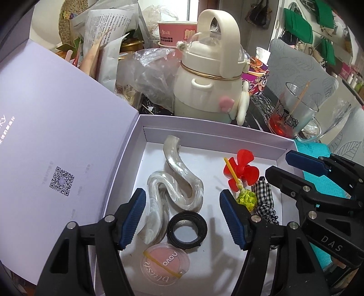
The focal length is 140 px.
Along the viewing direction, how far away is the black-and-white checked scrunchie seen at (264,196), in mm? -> 145 mm.
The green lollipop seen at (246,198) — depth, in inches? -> 6 in.
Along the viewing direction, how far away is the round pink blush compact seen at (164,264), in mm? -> 115 mm.
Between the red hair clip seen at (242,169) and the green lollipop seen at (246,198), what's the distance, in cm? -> 4 cm.
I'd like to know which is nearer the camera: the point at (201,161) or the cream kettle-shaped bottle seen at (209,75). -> The cream kettle-shaped bottle seen at (209,75).
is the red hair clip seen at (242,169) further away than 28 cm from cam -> No.
